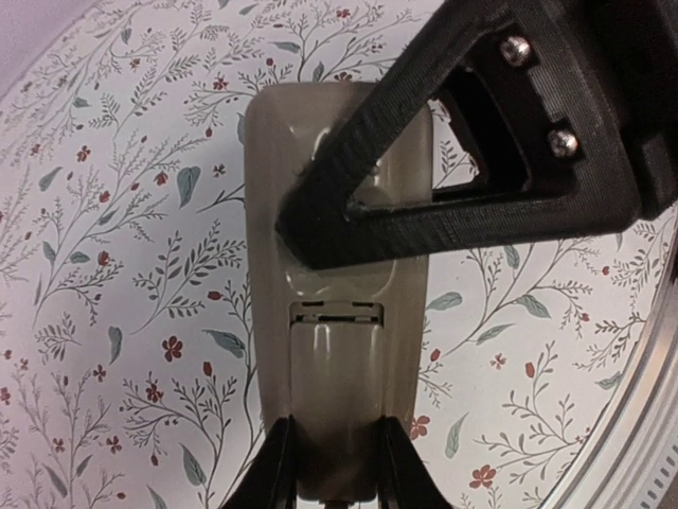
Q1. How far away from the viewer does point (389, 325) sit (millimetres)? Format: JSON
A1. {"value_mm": 91}

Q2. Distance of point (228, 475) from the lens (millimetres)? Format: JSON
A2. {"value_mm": 201}

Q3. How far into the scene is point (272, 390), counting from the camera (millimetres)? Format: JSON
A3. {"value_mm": 93}

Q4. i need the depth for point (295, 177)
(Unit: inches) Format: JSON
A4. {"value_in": 3}

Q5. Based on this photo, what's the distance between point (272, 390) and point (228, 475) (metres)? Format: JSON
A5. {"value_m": 0.16}

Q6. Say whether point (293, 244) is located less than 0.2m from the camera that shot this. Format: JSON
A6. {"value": true}

